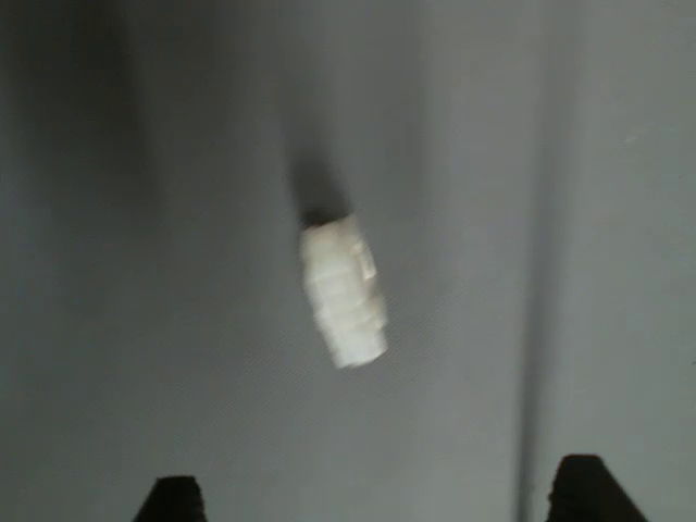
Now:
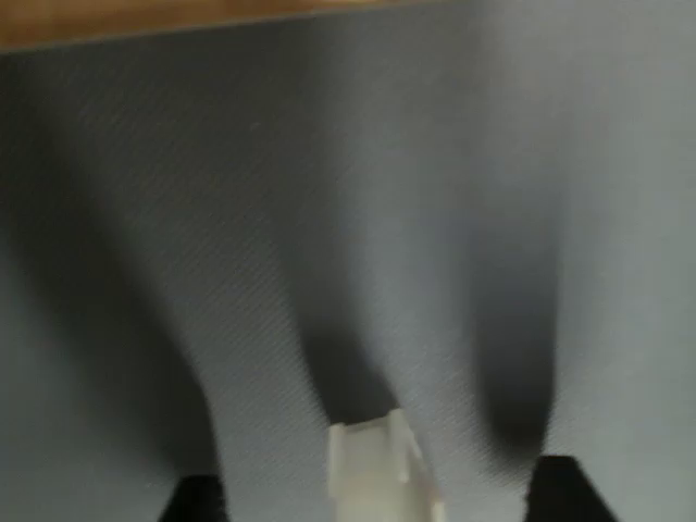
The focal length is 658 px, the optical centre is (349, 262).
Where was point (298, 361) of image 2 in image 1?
[283, 194]
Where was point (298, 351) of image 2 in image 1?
[284, 186]
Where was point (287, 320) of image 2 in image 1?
[277, 161]
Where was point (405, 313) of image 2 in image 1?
[354, 158]
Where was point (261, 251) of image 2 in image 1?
[262, 107]
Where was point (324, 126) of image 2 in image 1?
[304, 19]
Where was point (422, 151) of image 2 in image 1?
[364, 39]
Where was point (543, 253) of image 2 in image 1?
[441, 115]
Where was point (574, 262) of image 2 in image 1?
[461, 122]
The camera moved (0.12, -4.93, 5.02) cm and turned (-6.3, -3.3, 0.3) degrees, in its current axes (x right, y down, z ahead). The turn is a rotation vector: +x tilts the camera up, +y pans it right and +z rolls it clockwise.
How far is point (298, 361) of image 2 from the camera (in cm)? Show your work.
Match in image 1: (283, 194)
Lens distortion: small
With the camera's turn undone = (283, 194) rotated by (6.3, 3.3, -0.3) degrees = (320, 120)
Parallax in y = 120 − 361 = -241 px
Pixels from centre = 120 − 262 = -142 px
Depth = (focal length × move down − pixels from centre × move ahead) / parallax = (658 × (-4.93) − (-142) × 5.02) / (-241) = (-3243.94 − (-712.84)) / (-241) = -2531.1 / (-241) = 10.5 cm
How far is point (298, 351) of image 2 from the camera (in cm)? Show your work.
Match in image 1: (284, 186)
Lens distortion: small
With the camera's turn undone = (284, 186) rotated by (6.3, 3.3, -0.3) degrees = (321, 112)
Parallax in y = 112 − 351 = -239 px
Pixels from centre = 112 − 262 = -150 px
Depth = (focal length × move down − pixels from centre × move ahead) / parallax = (658 × (-4.93) − (-150) × 5.02) / (-239) = (-3243.94 − (-753)) / (-239) = -2490.94 / (-239) = 10.4 cm
